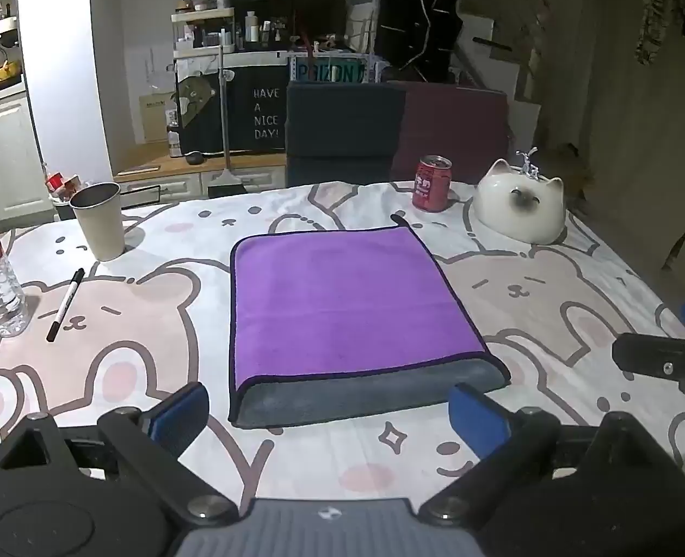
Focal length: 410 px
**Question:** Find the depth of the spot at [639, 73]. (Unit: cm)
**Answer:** Around 196.5 cm.

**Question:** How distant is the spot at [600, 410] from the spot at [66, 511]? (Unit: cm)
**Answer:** Around 50.0 cm, point to point.

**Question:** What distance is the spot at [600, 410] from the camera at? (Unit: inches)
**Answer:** Approximately 15.2 in.

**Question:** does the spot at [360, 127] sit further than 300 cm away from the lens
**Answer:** Nope

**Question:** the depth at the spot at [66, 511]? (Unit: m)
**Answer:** 0.048 m, roughly.

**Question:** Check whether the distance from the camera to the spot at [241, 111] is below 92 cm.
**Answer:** Nope

